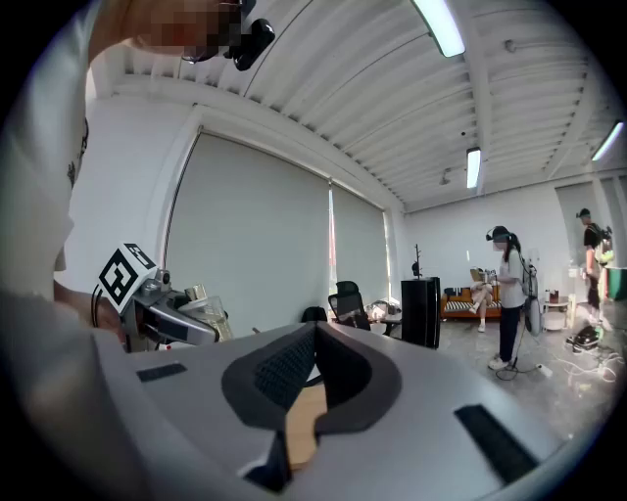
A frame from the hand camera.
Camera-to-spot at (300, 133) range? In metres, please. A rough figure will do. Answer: Approximately 1.6 metres
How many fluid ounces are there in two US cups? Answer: 16 fluid ounces
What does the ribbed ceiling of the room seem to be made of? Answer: Painted corrugated metal
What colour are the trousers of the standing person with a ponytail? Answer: Dark navy or black
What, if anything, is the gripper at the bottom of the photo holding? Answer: It doesn't appear to be holding anything.
